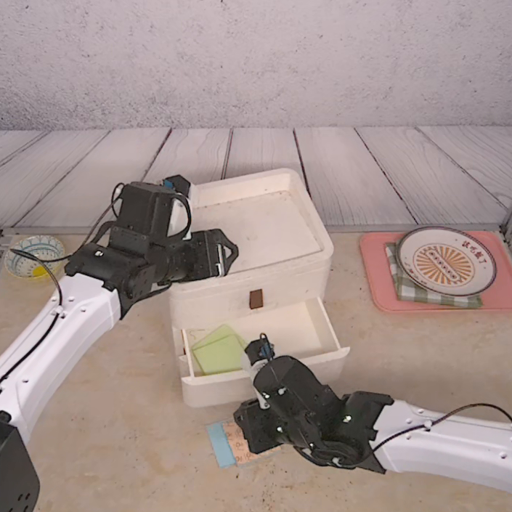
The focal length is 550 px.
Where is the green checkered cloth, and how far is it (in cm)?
(406, 290), 110.4 cm
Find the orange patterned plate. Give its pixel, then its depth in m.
(450, 261), 1.160 m
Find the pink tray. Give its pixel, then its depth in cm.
(506, 292), 111.2 cm
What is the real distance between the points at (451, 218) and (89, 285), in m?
0.970
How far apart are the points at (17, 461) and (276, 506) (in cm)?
51.3
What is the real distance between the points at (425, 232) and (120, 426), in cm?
76.4
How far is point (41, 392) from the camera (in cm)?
49.8
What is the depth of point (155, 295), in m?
0.752
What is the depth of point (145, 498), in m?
0.860
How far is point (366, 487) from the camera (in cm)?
87.0
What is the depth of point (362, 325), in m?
1.077
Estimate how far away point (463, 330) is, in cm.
106.3
